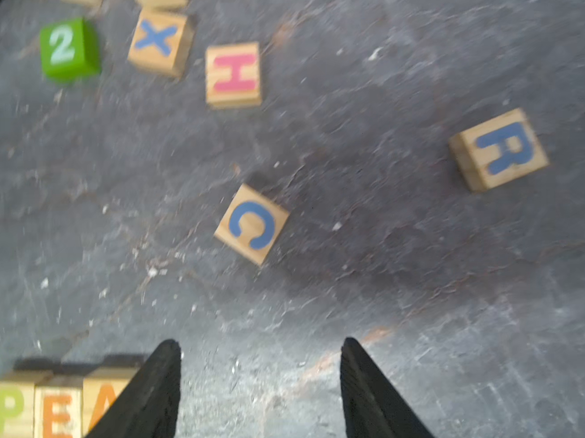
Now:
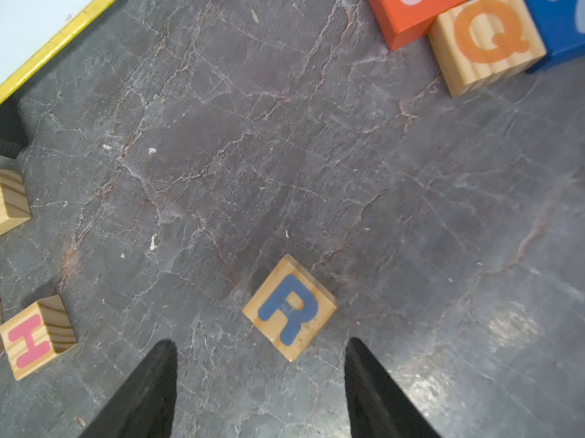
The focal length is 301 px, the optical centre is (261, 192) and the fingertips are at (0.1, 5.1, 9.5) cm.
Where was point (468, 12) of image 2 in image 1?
out of view
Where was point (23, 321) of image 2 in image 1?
[235, 54]
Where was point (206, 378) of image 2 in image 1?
[377, 182]
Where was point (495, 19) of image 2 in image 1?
out of view
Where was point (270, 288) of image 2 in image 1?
[495, 126]
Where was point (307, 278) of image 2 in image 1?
[532, 132]
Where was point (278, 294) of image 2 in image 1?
[501, 133]
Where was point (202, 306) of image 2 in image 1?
[399, 124]
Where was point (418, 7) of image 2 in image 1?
out of view
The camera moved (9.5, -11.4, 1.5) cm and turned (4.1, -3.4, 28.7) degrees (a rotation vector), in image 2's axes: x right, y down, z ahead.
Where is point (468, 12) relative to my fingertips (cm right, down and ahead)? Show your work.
In image 1: out of view, so can't triangulate
Depth by eye ≈ 12.1 cm
Right of the camera ≈ 8.3 cm
Down from the camera ≈ -6.7 cm
Offset = (right, down, depth) - fingertips = (8.3, -6.7, 12.1) - (0.1, 5.1, 9.5) = (8.2, -11.8, 2.6) cm
Between the fingers? no
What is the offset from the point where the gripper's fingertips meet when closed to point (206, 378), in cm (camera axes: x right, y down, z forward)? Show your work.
In image 1: (377, 182)
Lens distortion: small
Without the rotation = (377, 182) rotated by (-4.1, 3.4, -28.7) degrees = (382, 143)
Disparity in y = 143 - 378 = -235 px
Pixels from centre = 143 - 192 = -49 px
Depth = (focal length * move down - pixels from centre * move ahead) / disparity = (301 * (-11.4) - (-49) * 1.5) / (-235) = (-3431.4 - (-73.5)) / (-235) = -3357.9 / (-235) = 14.3 cm
Right of the camera ≈ -2.6 cm
Down from the camera ≈ 8.3 cm
Offset = (right, down, depth) - fingertips = (-2.6, 8.3, 14.3) - (0.1, 5.1, 9.5) = (-2.7, 3.2, 4.8) cm
Between the fingers? no
